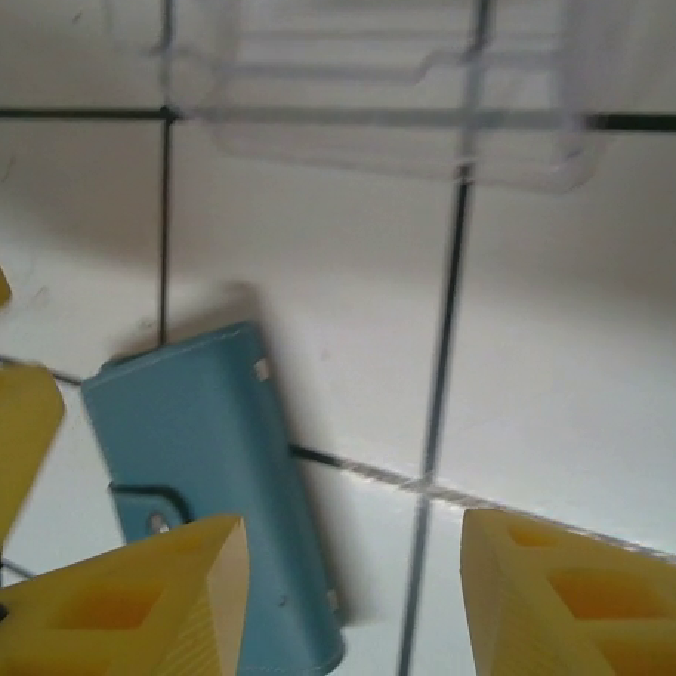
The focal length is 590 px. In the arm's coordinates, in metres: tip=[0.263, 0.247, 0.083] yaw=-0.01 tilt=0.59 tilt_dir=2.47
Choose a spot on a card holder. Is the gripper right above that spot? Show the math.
Card holder: pixel (213, 454)
Spot straight below the gripper: (475, 428)
Gap right in the image ≈ -0.073 m
Gap up in the image ≈ -0.012 m
Image right, in the arm's axes = (cos(yaw), sin(yaw)) = (cos(-0.01), sin(-0.01)) = (1.000, -0.010)
Image up, in the arm's axes = (-sin(yaw), cos(yaw)) = (0.010, 1.000)
Move = gap right · image right + gap up · image up = -0.073 · (1.000, -0.010) + (-0.012) · (0.010, 1.000) = (-0.073, -0.011) m
Goal = tip + move = (0.263, 0.247) + (-0.073, -0.011) = (0.190, 0.236) m
Length of the move = √((-0.073)² + (-0.011)²) = 0.074 m
Lined up (within 0.02 m)? 0.074 ≥ 0.02, so no
